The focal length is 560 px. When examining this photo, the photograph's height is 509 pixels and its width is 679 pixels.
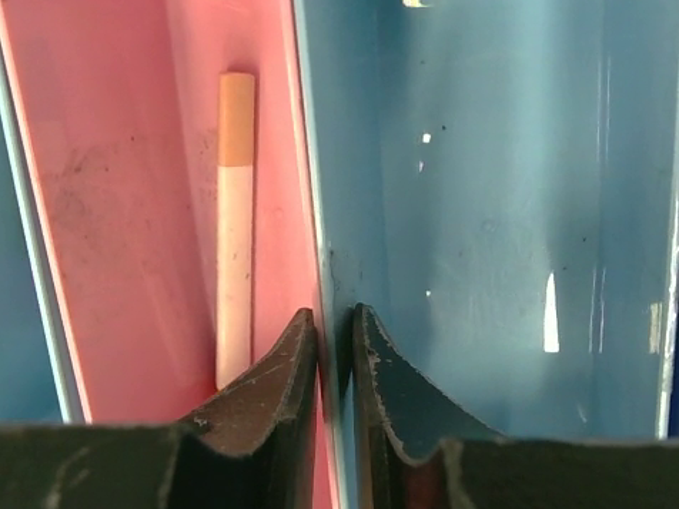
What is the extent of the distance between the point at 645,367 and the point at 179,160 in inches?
6.12

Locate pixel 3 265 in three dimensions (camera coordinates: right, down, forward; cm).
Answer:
(-13.0, 0.4, 21.7)

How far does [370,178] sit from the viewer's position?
0.17 meters

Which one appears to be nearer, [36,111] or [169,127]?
[36,111]

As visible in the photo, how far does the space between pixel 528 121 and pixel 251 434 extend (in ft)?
0.45

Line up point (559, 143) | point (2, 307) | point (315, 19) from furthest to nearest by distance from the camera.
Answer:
point (2, 307), point (559, 143), point (315, 19)

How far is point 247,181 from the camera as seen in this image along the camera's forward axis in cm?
19.3

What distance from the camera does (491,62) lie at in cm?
16.9

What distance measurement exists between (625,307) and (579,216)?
0.108ft

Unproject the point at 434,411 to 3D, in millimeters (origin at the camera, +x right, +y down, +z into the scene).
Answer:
(14, 22, 80)

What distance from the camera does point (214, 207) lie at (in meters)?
0.20

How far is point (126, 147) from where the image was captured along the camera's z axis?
6.60 inches

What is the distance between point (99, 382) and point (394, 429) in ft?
0.40

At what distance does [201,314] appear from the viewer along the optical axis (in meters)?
0.21

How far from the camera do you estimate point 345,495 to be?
0.14m

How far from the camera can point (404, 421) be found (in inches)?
2.96

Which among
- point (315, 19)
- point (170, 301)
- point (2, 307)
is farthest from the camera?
point (2, 307)

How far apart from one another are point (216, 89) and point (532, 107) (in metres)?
0.10

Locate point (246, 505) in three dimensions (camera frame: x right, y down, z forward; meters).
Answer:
(-0.008, 0.022, 0.051)

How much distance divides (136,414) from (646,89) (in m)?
0.17

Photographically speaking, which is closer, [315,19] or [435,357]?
[315,19]

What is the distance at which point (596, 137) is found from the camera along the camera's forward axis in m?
0.17

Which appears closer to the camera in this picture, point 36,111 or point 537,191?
point 36,111
